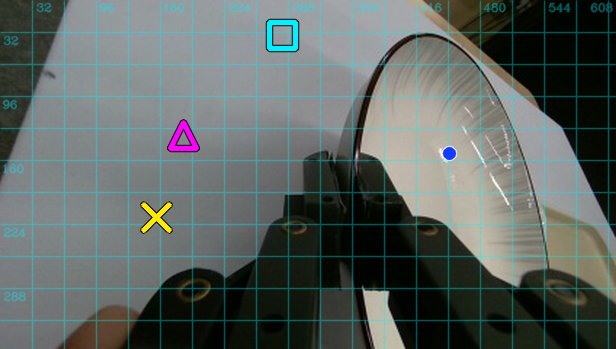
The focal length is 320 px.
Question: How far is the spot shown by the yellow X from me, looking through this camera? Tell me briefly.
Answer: It's 11 cm away.

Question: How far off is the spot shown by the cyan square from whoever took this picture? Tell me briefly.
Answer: The spot shown by the cyan square sits about 20 cm away.

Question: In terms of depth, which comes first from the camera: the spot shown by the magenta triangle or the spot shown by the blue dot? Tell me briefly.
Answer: It's the spot shown by the magenta triangle.

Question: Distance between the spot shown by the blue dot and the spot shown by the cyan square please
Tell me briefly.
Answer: They're about 13 cm apart.

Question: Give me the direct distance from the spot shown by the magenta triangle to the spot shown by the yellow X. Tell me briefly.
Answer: About 4 cm.

